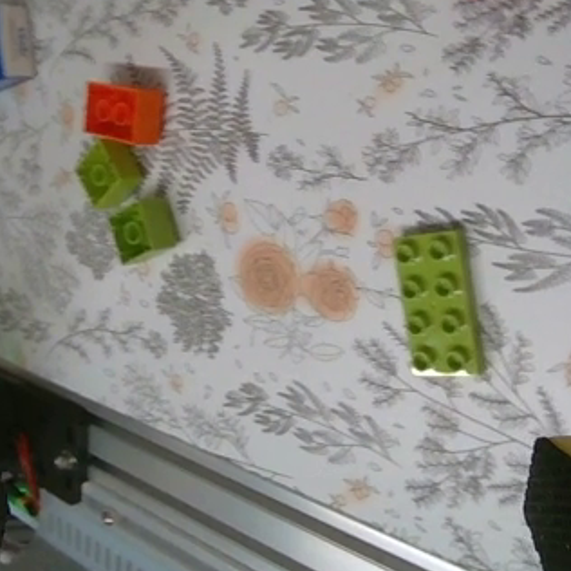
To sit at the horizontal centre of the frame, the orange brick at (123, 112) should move right.
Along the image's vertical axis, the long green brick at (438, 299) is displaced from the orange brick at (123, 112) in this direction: down.
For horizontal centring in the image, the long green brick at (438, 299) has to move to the left.
